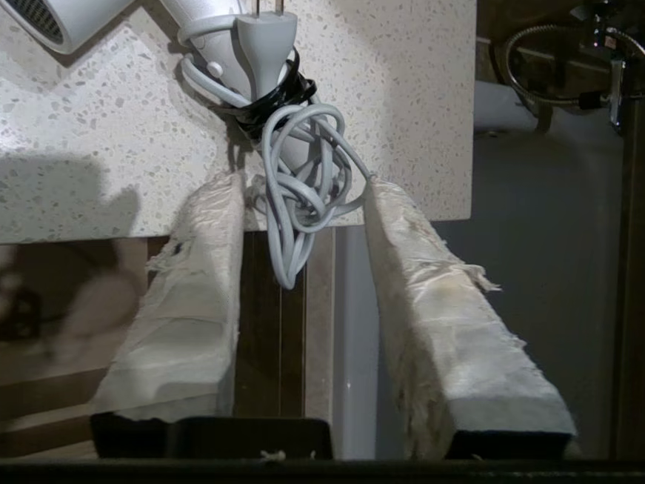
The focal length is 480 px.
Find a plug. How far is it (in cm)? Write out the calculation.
Location: (266, 29)
Edge pixels: (240, 44), (295, 31)
Span in pixels = sqrt((295 - 240)**2 + (44 - 31)**2) = 57 px
Actual span ~ 2.8 cm
Distance = focal length * actual span / span in pixels = 480 * 2.8 / 57 = 23.6 cm
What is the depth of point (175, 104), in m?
0.279
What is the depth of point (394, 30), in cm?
35.2
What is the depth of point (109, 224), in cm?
26.4
